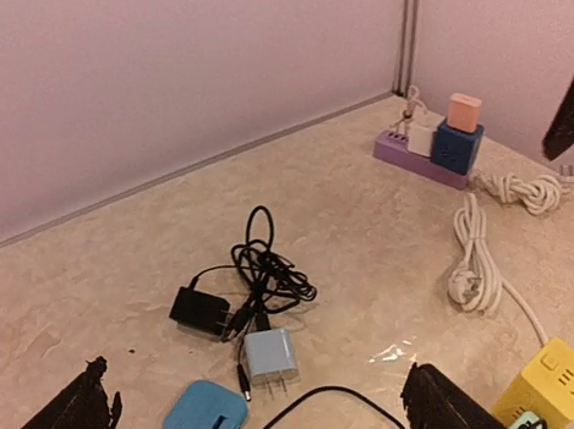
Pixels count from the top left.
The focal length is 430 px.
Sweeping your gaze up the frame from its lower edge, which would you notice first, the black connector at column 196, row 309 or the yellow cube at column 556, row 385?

the yellow cube

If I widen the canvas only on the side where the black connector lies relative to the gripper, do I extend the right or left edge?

left

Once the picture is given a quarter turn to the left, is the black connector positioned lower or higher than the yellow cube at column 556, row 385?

lower

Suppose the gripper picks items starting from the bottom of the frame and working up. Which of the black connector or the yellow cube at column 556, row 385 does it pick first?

the yellow cube

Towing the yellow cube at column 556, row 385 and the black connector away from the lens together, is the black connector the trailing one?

no

